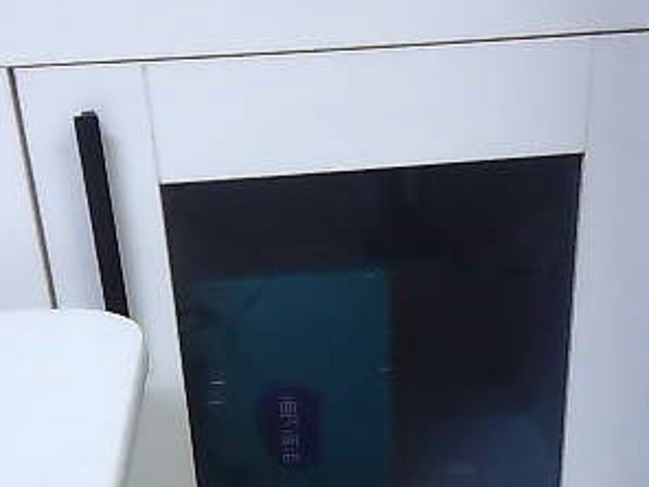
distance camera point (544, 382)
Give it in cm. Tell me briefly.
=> Point (544, 382) is at a depth of 68.2 cm.
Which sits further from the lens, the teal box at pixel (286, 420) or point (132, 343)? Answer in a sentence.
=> Of point (132, 343) and the teal box at pixel (286, 420), the one farther from the camera is the teal box at pixel (286, 420).
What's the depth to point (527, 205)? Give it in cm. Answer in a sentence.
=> By my estimate, point (527, 205) is 62.9 cm from the camera.
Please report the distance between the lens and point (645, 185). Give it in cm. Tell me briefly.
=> The distance from the camera to point (645, 185) is 62.6 cm.
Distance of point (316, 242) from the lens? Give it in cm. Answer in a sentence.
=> Relative to the camera, point (316, 242) sits at a depth of 63.2 cm.
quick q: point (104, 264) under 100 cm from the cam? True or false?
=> true
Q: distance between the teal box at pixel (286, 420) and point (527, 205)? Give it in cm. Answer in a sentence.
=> The 3D distance between the teal box at pixel (286, 420) and point (527, 205) comes to 22.6 cm.
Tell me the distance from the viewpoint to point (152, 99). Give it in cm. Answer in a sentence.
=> From where the picture was taken, point (152, 99) is about 57.4 cm away.
